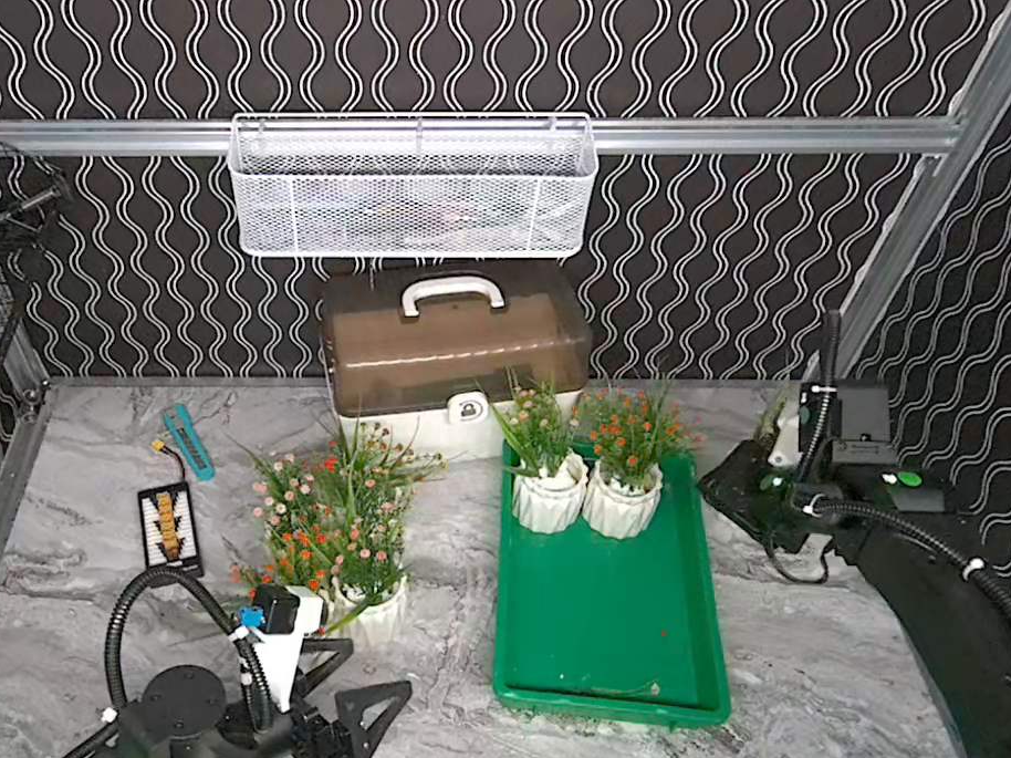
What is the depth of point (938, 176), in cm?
96.8
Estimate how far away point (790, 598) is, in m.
1.016
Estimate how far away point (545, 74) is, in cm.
92.7
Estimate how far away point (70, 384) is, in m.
1.253
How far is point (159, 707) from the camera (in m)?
0.558
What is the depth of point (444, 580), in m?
1.017
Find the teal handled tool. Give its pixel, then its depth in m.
(201, 458), 1.129 m
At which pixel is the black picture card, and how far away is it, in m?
(174, 551), 1.023 m
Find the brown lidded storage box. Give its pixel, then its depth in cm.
(429, 351), 96.8 cm
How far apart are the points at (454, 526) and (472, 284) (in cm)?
30.7
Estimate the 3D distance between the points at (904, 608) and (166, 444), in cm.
89.0
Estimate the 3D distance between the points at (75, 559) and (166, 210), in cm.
45.7
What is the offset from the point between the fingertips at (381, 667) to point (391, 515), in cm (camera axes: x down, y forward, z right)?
-12.3, 18.3, 1.0
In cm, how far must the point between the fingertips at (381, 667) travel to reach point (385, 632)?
22.6
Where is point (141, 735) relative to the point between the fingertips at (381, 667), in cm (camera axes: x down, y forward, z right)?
0.2, -17.7, -15.7
